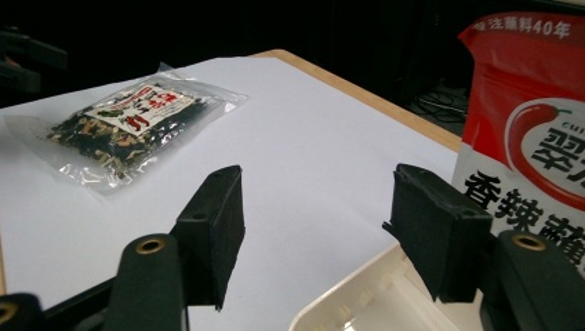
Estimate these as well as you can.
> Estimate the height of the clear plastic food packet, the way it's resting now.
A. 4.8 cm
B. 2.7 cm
B. 2.7 cm
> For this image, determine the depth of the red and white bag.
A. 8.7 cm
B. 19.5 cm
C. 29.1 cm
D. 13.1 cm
B. 19.5 cm
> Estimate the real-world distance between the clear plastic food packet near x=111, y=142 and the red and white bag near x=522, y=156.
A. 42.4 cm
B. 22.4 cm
A. 42.4 cm
